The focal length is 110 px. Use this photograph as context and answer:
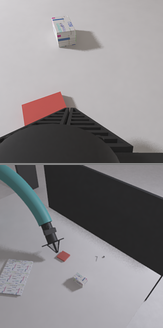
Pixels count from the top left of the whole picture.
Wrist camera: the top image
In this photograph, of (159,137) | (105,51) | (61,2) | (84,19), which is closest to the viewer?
(159,137)

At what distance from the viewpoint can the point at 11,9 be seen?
322 millimetres

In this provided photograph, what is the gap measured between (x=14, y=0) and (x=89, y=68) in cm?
36.2

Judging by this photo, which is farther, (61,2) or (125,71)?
(61,2)

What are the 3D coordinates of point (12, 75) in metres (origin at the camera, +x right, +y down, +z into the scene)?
(-0.113, -0.011, 0.185)

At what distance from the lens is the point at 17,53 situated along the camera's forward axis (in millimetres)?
215

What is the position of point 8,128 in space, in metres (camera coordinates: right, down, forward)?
(-0.088, 0.057, 0.138)

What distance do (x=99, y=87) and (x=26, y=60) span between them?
139mm

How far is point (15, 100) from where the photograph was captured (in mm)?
159

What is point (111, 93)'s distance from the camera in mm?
171

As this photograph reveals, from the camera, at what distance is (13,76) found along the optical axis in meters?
0.184

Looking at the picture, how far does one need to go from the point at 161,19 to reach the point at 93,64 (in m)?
0.269

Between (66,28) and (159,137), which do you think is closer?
(159,137)

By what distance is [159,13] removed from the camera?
335 millimetres

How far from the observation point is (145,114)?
0.153 m

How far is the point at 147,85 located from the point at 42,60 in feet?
0.604

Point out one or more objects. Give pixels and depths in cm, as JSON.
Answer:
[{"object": "box", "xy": [64, 31], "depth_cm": 20.8}]

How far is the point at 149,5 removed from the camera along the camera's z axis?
0.366 metres
